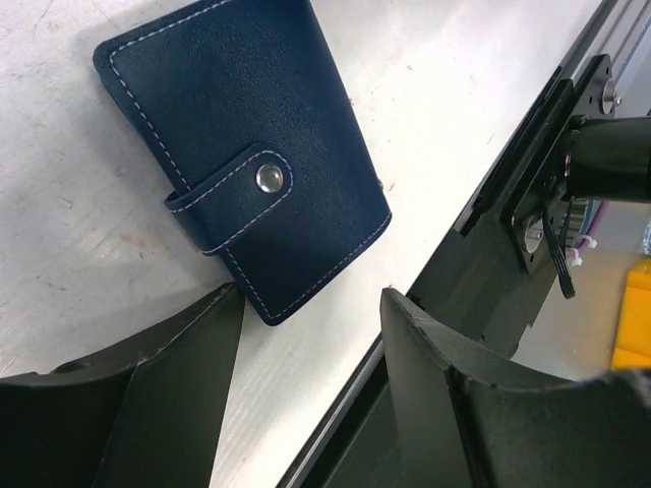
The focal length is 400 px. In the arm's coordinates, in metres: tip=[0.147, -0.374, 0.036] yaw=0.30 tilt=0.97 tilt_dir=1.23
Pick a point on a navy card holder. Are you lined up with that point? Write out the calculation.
Navy card holder: pixel (229, 86)
Spot straight below the gripper: (302, 291)
Error right in the image: about -0.030 m
Error up in the image: about 0.070 m
Image right, in the arm's axes = (cos(yaw), sin(yaw)) = (cos(0.30), sin(0.30)) = (0.955, 0.296)
Image up, in the arm's axes = (-sin(yaw), cos(yaw)) = (-0.296, 0.955)
Move = error right * image right + error up * image up = -0.030 * (0.955, 0.296) + 0.070 * (-0.296, 0.955) = (-0.049, 0.058) m
Goal = tip + move = (0.147, -0.374) + (-0.049, 0.058) = (0.098, -0.316) m
Length of the move = sqrt((-0.049)^2 + 0.058^2) = 0.076 m
Lined up (within 0.02 m)? 0.076 >= 0.02, so no
